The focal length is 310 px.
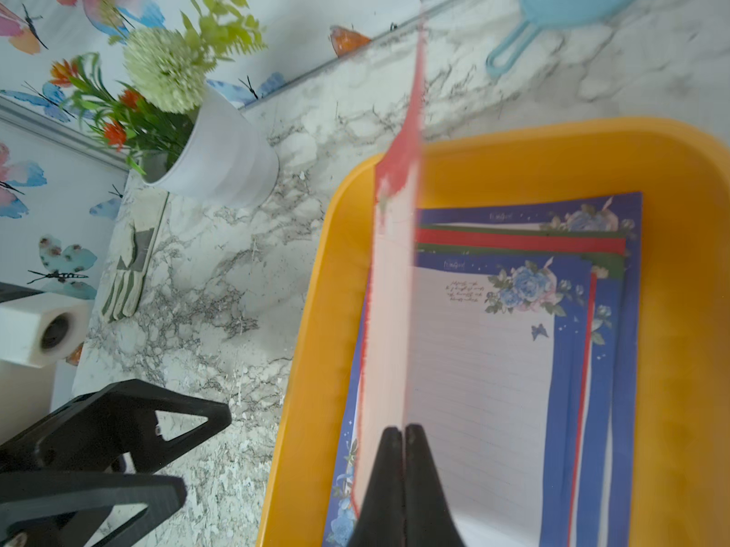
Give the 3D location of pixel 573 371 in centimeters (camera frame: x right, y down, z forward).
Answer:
(13.2, 5.8, 18.1)

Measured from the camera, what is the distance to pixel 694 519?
138 millimetres

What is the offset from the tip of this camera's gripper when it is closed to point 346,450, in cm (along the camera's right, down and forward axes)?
(-2.5, 9.0, 16.8)

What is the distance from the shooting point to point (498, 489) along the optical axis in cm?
19.6

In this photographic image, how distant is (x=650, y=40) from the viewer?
0.205 m

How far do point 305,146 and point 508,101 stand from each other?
0.253 metres

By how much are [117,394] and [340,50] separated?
0.442 m

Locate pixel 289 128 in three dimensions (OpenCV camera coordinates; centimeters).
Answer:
(-10.2, -18.8, 43.8)

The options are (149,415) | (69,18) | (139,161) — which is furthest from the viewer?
(69,18)

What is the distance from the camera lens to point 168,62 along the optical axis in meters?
0.280

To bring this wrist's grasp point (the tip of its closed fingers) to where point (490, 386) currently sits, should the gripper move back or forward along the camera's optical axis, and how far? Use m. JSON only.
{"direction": "forward", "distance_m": 0.117}

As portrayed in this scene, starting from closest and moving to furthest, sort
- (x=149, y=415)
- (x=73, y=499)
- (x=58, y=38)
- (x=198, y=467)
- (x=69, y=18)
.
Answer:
1. (x=73, y=499)
2. (x=149, y=415)
3. (x=198, y=467)
4. (x=69, y=18)
5. (x=58, y=38)

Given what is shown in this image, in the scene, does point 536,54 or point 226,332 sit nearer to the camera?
point 536,54

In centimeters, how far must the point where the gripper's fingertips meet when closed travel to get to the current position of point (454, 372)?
14.8

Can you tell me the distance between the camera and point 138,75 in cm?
28.9

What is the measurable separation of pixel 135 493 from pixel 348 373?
0.505 ft

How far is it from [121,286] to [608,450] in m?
0.747

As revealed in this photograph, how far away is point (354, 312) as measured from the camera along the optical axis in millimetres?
278

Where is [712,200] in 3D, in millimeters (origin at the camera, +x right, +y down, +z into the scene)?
(169, -33, 132)

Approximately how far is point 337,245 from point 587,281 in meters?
0.184

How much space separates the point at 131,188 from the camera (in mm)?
735

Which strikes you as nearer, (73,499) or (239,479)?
(73,499)

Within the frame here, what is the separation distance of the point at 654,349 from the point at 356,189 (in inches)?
8.89

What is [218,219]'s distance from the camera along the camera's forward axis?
490mm

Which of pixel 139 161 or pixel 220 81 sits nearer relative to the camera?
pixel 139 161

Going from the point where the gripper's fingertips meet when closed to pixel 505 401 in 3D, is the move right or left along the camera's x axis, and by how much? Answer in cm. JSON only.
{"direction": "right", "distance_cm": 8.8}

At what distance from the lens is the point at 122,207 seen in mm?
739
